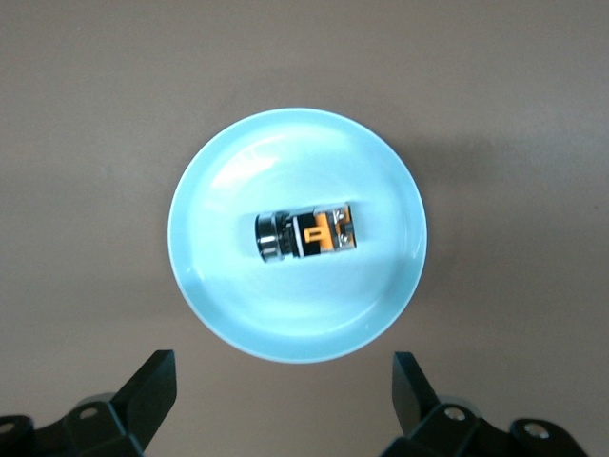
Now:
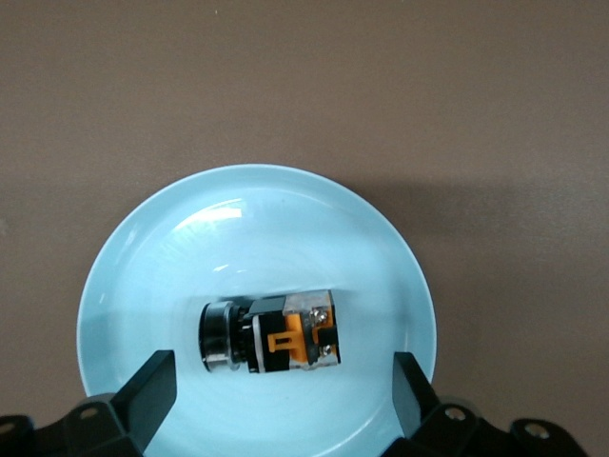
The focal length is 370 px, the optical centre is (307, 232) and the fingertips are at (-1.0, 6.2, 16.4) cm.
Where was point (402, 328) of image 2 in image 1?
[401, 228]
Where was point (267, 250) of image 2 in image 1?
[299, 174]
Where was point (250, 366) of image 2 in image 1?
[293, 253]
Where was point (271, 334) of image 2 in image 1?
[306, 229]
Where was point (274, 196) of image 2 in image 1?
[301, 133]
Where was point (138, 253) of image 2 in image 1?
[204, 184]
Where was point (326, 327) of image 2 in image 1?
[345, 222]
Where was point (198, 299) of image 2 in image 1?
[250, 214]
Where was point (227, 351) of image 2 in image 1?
[277, 246]
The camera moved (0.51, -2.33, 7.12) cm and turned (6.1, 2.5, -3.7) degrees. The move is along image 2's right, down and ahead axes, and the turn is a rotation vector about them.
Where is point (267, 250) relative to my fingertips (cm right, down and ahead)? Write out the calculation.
Same point in image 1: (299, 174)
Lens distortion: small
Without the rotation = (299, 174) rotated by (-6.1, -2.5, 3.7) degrees = (285, 213)
Disparity in y = 213 - 250 = -37 px
Pixels from centre = 213 - 232 = -19 px
Depth = (focal length * move down - pixels from centre * move ahead) / disparity = (370 * (-2.33) - (-19) * 7.12) / (-37) = (-862.1 - (-135.28)) / (-37) = -726.82 / (-37) = 19.6 cm
Right of the camera = (x - centre x) * depth / focal length = (267 - 307) * 19.6 / 370 = -2.1 cm
Down from the camera = (y - centre y) * depth / focal length = (250 - 232) * 19.6 / 370 = 1.0 cm
Offset = (right, down, depth) - fingertips = (-2.1, 1.0, 19.6) - (-1.0, 6.2, 16.4) = (-1.1, -5.2, 3.2) cm
Between the fingers? no
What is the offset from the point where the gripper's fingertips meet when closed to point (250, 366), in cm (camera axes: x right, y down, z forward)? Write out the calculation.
Same point in image 1: (293, 253)
Lens distortion: small
Without the rotation = (293, 253) rotated by (-6.1, -2.5, 3.7) degrees = (274, 292)
Disparity in y = 292 - 366 = -74 px
Pixels from centre = 292 - 232 = 60 px
Depth = (focal length * move down - pixels from centre * move ahead) / disparity = (370 * (-2.33) - 60 * 7.12) / (-74) = (-862.1 - 427.2) / (-74) = -1289.3 / (-74) = 17.4 cm
Right of the camera = (x - centre x) * depth / focal length = (250 - 307) * 17.4 / 370 = -2.7 cm
Down from the camera = (y - centre y) * depth / focal length = (366 - 232) * 17.4 / 370 = 6.3 cm
Offset = (right, down, depth) - fingertips = (-2.7, 6.3, 17.4) - (-1.0, 6.2, 16.4) = (-1.7, 0.1, 1.0) cm
Between the fingers? maybe
